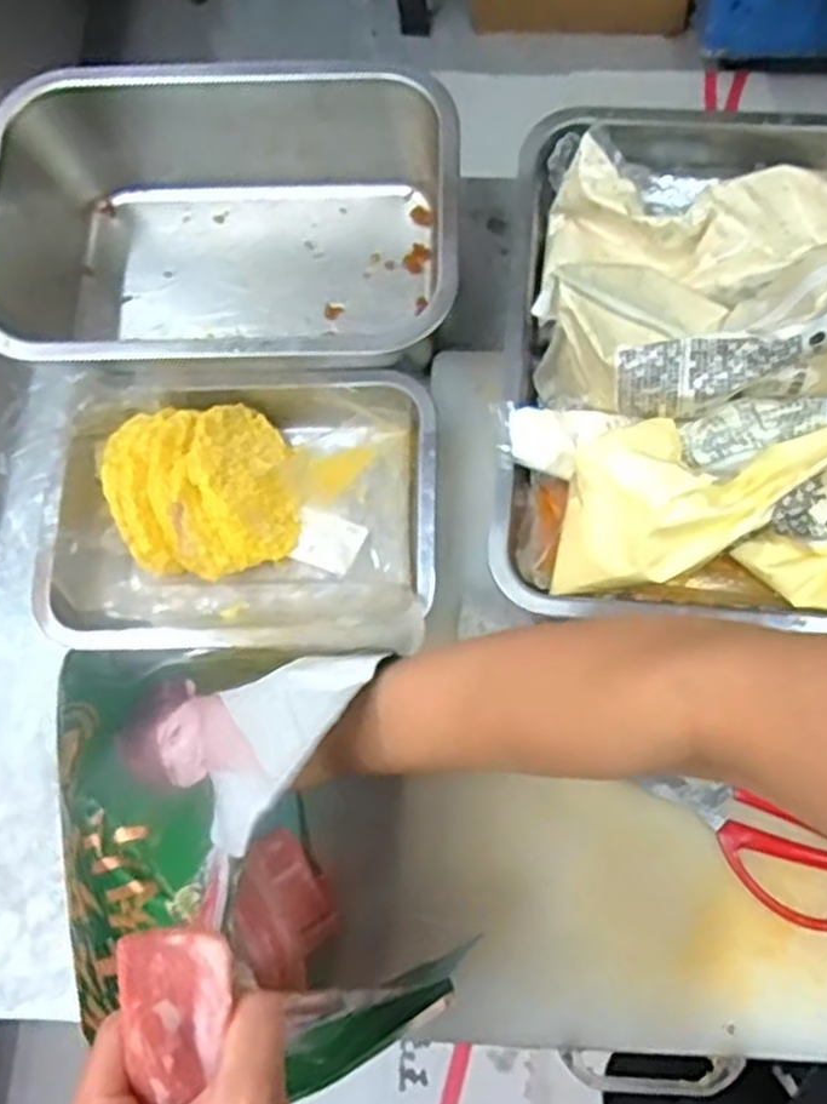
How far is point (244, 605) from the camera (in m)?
0.57
